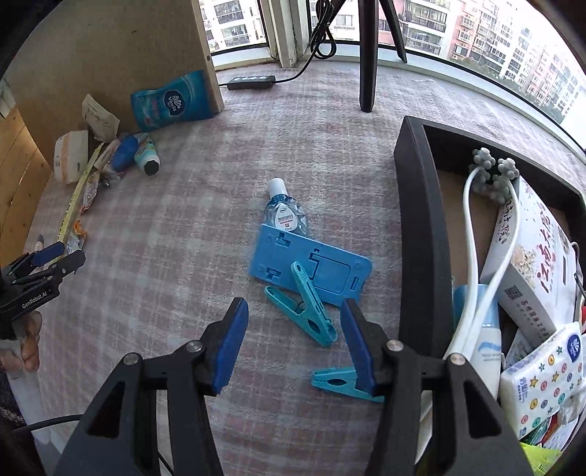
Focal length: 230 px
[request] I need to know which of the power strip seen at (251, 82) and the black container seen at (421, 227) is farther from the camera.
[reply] The power strip
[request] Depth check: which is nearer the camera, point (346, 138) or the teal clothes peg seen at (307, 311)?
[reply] The teal clothes peg seen at (307, 311)
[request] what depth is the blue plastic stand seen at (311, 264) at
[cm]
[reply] 14.2 cm
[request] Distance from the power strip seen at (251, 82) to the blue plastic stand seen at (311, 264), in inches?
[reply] 9.8 in
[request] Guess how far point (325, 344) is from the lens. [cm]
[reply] 12.9 cm
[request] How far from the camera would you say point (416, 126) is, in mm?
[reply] 134 mm
